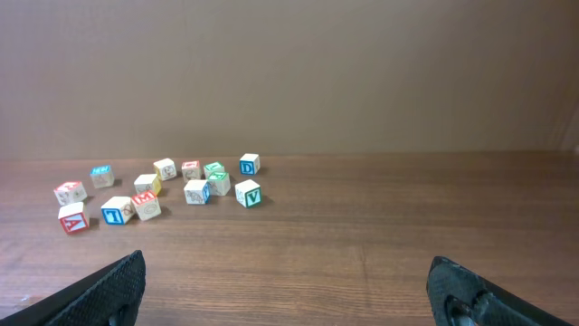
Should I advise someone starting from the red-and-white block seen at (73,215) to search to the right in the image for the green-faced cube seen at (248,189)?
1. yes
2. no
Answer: 1. yes
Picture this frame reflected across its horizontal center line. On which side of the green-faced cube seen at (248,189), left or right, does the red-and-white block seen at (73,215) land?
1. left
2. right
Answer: 1. left
